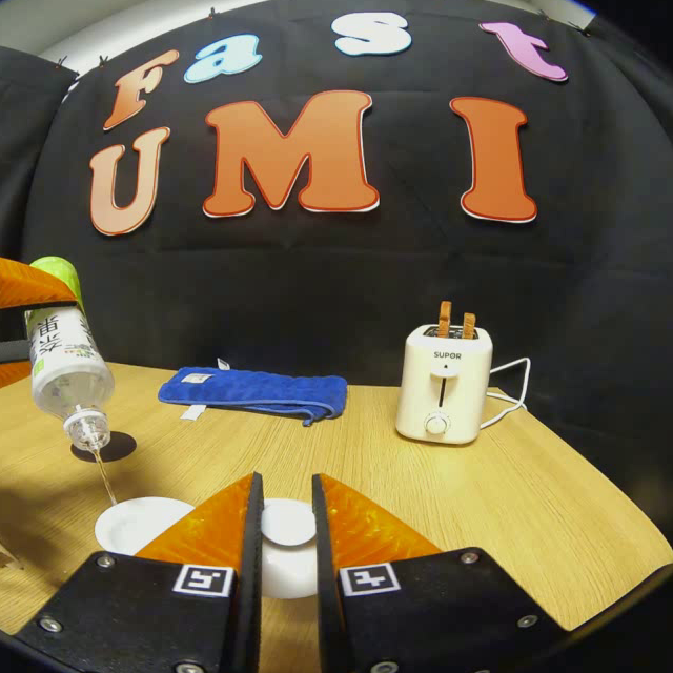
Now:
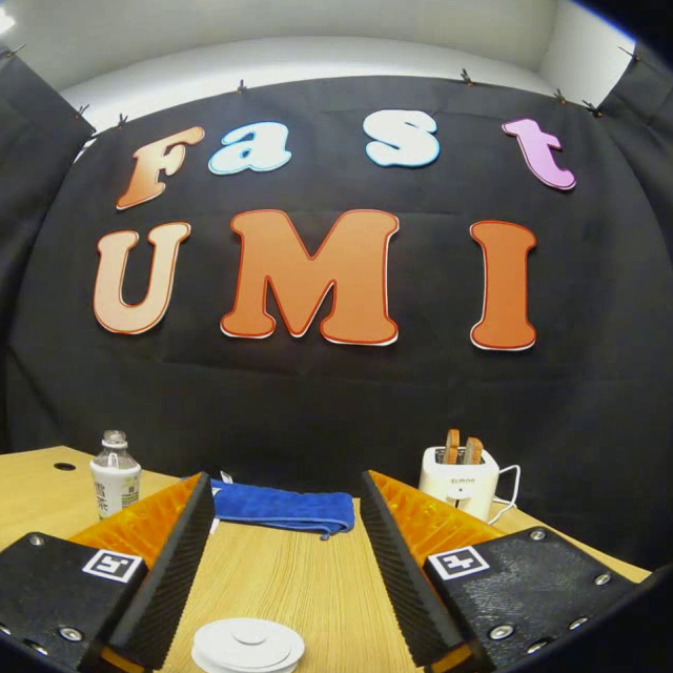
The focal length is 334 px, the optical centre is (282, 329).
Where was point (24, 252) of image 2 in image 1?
[24, 189]
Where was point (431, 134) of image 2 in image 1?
[403, 29]
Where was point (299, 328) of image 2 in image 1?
[277, 201]
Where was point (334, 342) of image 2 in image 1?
[314, 211]
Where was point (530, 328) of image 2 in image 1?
[529, 201]
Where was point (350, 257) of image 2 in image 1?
[323, 131]
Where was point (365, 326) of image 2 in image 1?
[344, 193]
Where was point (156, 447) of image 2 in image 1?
[156, 342]
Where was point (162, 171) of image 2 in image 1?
[142, 91]
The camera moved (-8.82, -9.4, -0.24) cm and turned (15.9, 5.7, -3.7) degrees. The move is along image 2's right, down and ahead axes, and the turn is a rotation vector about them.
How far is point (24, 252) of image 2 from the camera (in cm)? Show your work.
Same point in image 1: (24, 189)
Lens distortion: too large to triangulate
Depth ≈ 82.8 cm
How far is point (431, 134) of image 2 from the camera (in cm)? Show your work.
Same point in image 1: (403, 29)
Lens distortion: too large to triangulate
Depth ≈ 64.1 cm
